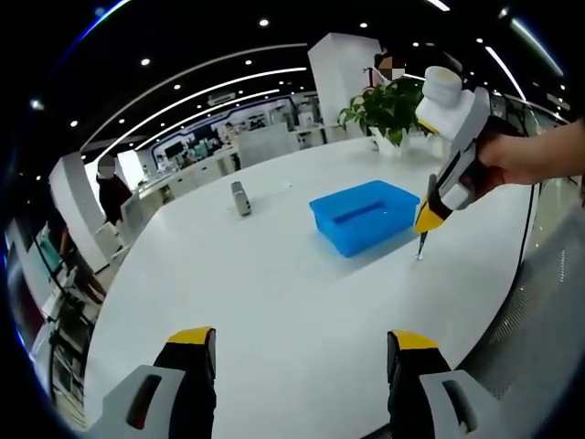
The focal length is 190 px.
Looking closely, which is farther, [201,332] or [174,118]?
[174,118]

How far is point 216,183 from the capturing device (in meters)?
0.921

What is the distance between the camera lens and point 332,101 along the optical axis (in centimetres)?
285.4

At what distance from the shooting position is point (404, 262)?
25.5cm

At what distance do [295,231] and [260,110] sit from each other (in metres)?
5.554

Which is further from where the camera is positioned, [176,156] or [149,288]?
[176,156]

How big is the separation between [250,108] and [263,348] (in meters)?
5.795

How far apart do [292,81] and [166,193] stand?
443.8cm

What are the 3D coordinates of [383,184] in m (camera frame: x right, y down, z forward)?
(0.167, -0.109, 0.366)

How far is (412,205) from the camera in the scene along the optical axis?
289mm

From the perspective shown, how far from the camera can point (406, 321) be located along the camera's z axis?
0.184m

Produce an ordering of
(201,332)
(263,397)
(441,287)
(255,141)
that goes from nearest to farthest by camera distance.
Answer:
(201,332), (263,397), (441,287), (255,141)

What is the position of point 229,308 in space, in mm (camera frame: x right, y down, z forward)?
(-107, 106, 256)

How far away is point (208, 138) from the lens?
4424mm

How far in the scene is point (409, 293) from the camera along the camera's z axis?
0.213 meters

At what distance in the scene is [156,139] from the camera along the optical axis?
12.903ft

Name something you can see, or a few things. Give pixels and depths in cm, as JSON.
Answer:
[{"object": "blue container", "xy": [363, 215], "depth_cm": 37.2}, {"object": "tweezers", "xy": [420, 245], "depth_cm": 24.2}]

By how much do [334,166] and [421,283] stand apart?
56.3cm
